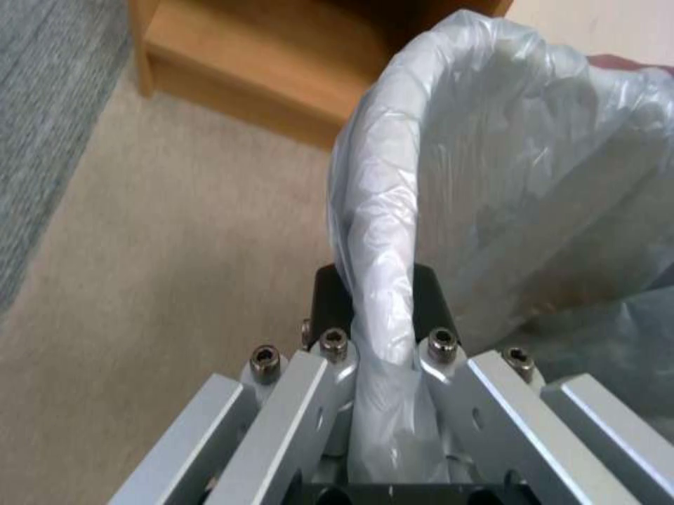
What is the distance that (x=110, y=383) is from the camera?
313mm

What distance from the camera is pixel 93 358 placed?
0.316m

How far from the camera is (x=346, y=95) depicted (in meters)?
0.486

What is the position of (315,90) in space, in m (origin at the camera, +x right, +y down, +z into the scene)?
(-0.030, -0.167, 0.470)

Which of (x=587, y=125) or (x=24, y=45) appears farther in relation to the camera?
(x=24, y=45)

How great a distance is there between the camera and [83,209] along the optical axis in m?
0.372

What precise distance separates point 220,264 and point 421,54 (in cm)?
33.2

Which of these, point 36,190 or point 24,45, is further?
point 24,45

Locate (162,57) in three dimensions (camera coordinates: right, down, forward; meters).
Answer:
(-0.214, -0.179, 0.416)

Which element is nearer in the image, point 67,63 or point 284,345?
point 284,345

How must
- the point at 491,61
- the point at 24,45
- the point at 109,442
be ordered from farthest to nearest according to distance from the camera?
1. the point at 24,45
2. the point at 109,442
3. the point at 491,61

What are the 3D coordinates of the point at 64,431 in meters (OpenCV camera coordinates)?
(-0.232, 0.114, 0.289)

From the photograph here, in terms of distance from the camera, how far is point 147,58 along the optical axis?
1.380 feet

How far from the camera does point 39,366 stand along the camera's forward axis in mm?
301

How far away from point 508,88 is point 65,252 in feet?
1.346

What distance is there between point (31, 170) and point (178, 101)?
17.5cm

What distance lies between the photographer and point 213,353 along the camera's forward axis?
0.353m

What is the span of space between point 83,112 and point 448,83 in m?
0.469

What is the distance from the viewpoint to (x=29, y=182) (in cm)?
36.6

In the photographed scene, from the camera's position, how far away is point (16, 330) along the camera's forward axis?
307 millimetres

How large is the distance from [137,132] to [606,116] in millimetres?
470

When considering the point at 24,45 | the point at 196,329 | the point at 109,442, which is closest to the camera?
the point at 109,442

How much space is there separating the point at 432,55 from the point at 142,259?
357mm
